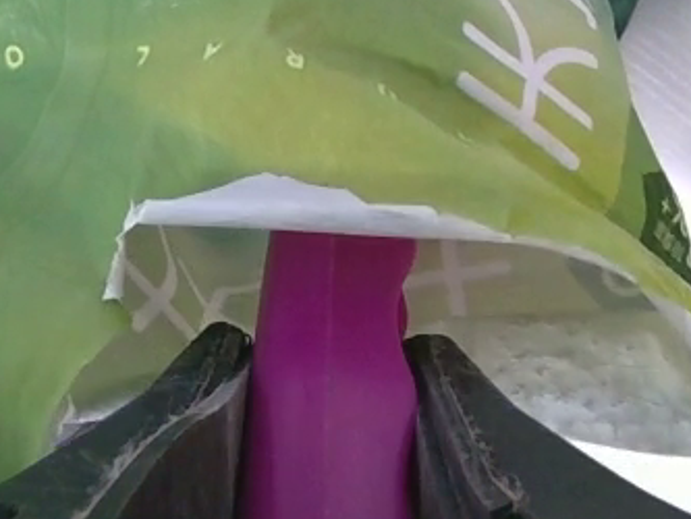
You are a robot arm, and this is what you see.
Point x=42, y=173 or point x=189, y=399: which one is farther away from the camera? Tell me briefly. Probably point x=42, y=173.
depth of point x=81, y=333
(in centimetres) Tell me briefly. Looks like 12.3 cm.
Could you work out the distance between point x=247, y=204 and point x=73, y=391 (centimetres)? Tell me briefly. Approximately 3.5 cm.
What is the distance between the camera and point x=447, y=233 (centimetres)? Tell me briefly. The camera is 11.6 cm from point x=447, y=233.
Along the viewing direction, how far away is point x=247, y=204 (centimetres)? Tell me briefly. Roughly 11.5 cm from the viewpoint.
how far away is point x=81, y=333 from point x=447, y=233
(in centimetres) Tell me briefly. About 5.2 cm.
How far away does point x=102, y=248 sit from the point where this was shot (centimetres)? Tell me briefly. Depth: 12.5 cm.
